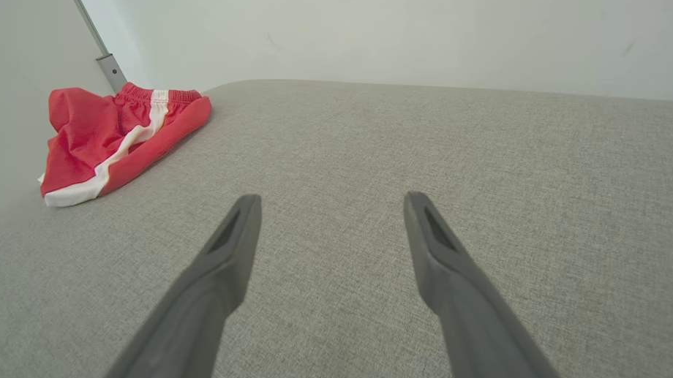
<question>By what amount is point (42, 235) deeper than point (636, 187)? Answer in meters. Roughly is fine.</question>
<answer>0.13 m</answer>
<question>Compute the depth of point (9, 324) in camera coordinates. Answer in meters. Roughly is fine.</question>
<answer>0.25 m</answer>
<question>Please tell me the depth of point (31, 281) as seen from the camera. Answer in meters. Roughly is fine.</question>
<answer>0.28 m</answer>
<question>please estimate depth for point (503, 271)
Answer in meters. Roughly is fine.</question>
<answer>0.18 m</answer>
<question>how far away is point (324, 338) from the camera in this shot
Answer in meters. Roughly is fine.</question>
<answer>0.17 m</answer>
